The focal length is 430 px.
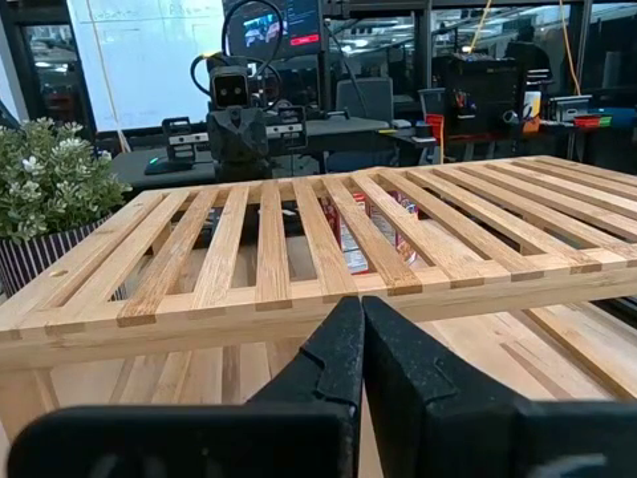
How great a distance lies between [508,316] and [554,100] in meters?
2.25

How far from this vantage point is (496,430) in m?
0.04

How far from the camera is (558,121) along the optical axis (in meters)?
2.15

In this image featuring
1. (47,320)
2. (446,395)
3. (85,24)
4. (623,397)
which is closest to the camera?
(446,395)

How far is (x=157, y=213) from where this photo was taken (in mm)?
301

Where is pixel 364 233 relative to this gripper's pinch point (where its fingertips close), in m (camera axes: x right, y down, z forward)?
(0.014, -0.022, 0.129)

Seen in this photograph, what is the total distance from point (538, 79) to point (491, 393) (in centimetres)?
254.3

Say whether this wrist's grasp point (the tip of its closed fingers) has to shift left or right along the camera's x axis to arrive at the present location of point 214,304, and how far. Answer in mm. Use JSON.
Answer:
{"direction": "left", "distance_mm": 51}

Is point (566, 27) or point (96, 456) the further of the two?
point (566, 27)

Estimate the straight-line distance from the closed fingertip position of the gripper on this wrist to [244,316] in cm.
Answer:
7.1

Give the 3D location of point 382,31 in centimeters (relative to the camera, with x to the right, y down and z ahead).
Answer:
(51.0, -164.8, 340.4)

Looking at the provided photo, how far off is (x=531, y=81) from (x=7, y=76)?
3.44 m

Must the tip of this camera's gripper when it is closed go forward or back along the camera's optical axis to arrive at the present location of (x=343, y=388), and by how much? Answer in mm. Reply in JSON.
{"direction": "back", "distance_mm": 47}

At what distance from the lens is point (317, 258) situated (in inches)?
7.99

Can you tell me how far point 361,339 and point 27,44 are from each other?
3.92 m

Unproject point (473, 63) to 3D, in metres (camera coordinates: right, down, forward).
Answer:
(0.736, -0.838, 2.038)

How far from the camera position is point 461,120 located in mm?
2137

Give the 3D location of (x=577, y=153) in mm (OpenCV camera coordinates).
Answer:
(1402, -463, 2304)

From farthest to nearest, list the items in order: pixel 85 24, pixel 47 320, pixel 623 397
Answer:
1. pixel 85 24
2. pixel 623 397
3. pixel 47 320

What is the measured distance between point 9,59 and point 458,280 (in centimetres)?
389.4

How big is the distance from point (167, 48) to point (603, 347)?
3.31 metres

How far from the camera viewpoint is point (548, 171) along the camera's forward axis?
1.118ft

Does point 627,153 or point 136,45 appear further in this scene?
point 136,45

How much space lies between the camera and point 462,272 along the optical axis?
18.4 centimetres

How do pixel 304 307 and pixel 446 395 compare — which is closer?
pixel 446 395

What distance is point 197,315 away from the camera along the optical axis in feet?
0.54

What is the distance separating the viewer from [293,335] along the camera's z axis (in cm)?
16.9
